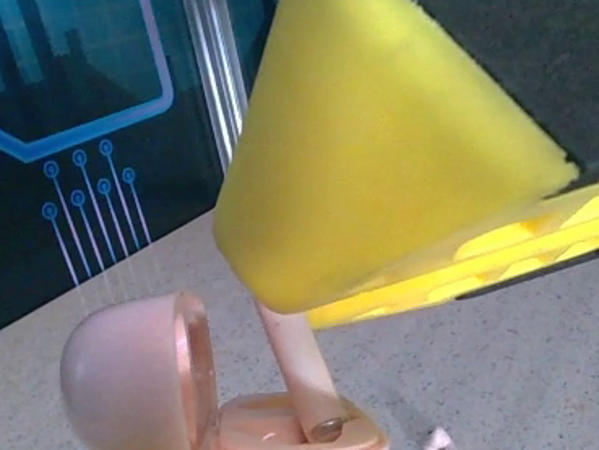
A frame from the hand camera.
Q: Tell me the distance between the camera and the point at 387,273. (Unit: centimeters)
A: Roughly 6.5 cm.
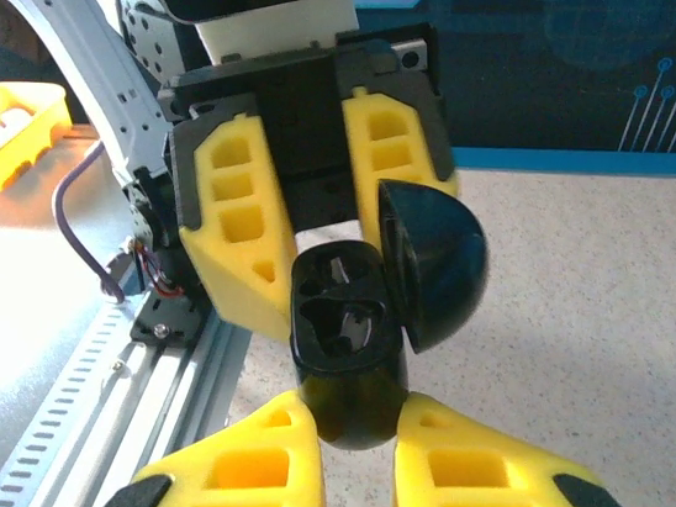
Q: Tell me the distance between the camera and the point at 104,339. (Unit: centimeters)
A: Roughly 49.3 cm.
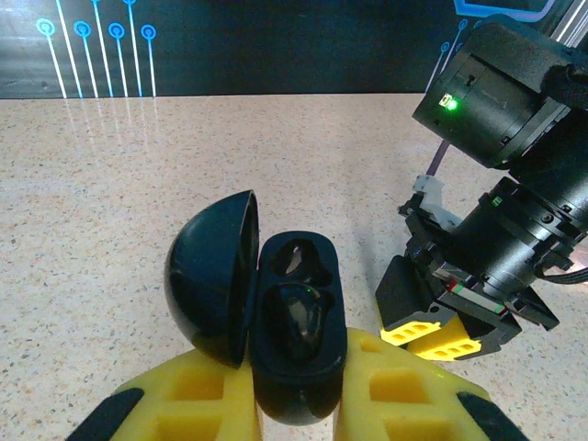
Q: Tell me the distance between the camera and the point at 423,71. (Unit: centimeters)
A: Roughly 65.9 cm.
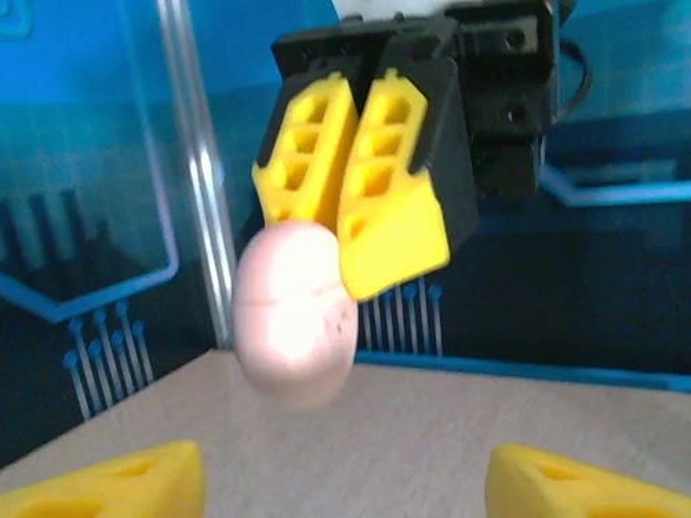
Q: Tell me the distance between the camera and the point at 417,375. (Unit: centimeters)
A: Roughly 69.3 cm.
